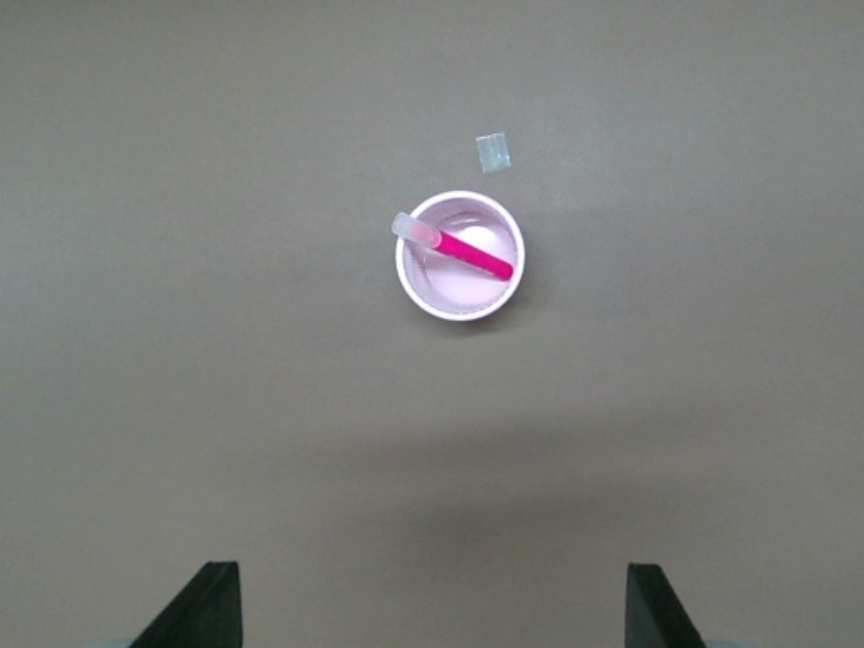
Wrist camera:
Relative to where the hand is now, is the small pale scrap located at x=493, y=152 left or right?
Right
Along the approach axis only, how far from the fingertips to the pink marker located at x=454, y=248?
12.4 in
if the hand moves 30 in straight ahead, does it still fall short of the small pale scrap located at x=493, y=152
No
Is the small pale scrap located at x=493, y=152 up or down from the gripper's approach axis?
Up
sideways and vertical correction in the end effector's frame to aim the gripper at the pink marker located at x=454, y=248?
Left 0.3 in and up 3.7 in
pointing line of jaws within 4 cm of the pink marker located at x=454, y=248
No
